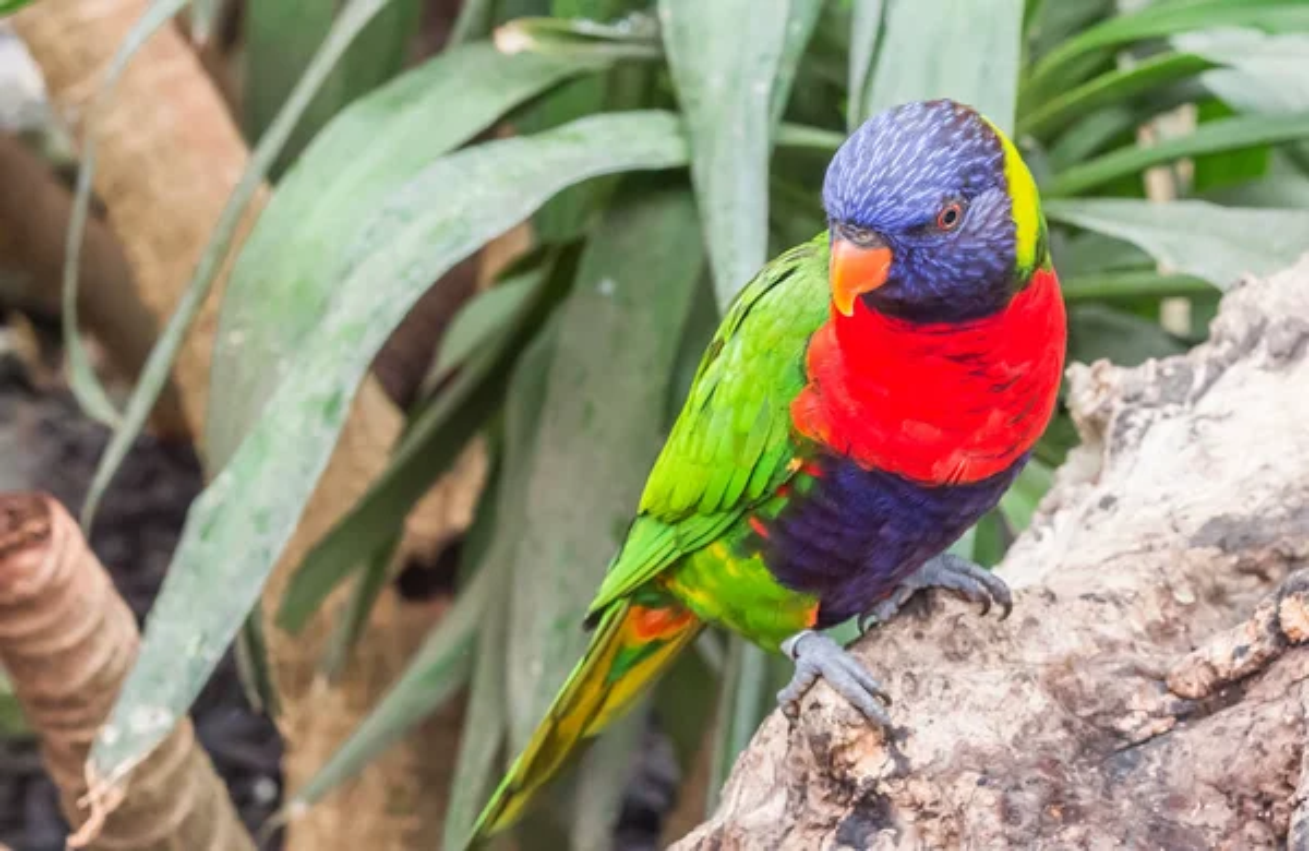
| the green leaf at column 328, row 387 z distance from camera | 65 centimetres |
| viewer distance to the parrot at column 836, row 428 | 62 centimetres |
